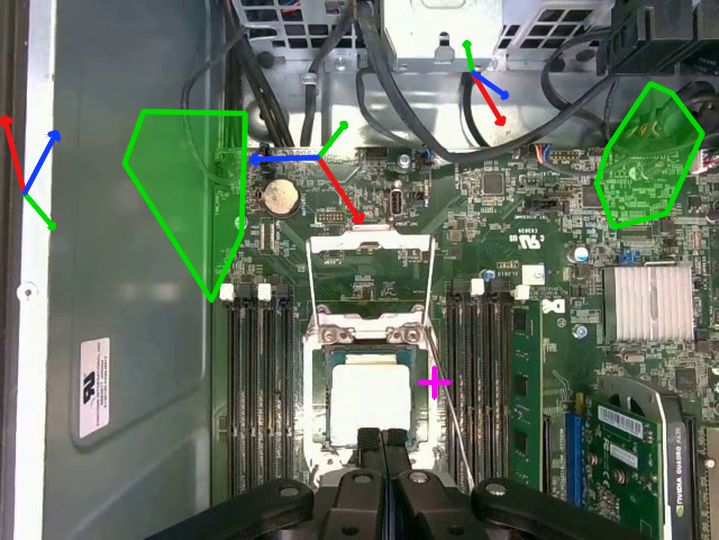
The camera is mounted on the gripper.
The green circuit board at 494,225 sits 0.258 m from the camera.
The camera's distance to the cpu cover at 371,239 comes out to 0.253 m.
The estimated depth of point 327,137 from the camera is 0.275 m.
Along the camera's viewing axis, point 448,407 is 0.252 m out.
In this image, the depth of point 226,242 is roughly 0.258 m.
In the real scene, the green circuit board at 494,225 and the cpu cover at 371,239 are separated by 0.072 m, point to point.
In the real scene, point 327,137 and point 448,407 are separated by 0.176 m, point to point.
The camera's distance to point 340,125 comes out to 0.275 m.
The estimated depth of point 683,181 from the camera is 0.259 m.
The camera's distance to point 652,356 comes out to 0.254 m.
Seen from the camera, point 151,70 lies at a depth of 0.185 m.
